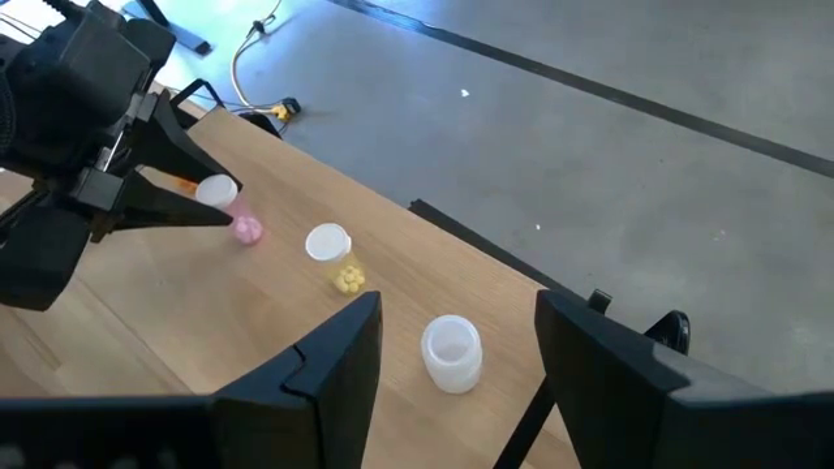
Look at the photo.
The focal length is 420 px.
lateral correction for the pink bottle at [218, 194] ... Left: 0.155m
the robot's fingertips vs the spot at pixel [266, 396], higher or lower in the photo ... Higher
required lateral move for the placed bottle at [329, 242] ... Left
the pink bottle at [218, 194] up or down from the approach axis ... Down
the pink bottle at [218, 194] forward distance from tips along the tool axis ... 0.187m
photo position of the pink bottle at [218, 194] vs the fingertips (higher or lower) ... Higher
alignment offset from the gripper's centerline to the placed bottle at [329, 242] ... Left: 0.070m and down: 0.041m
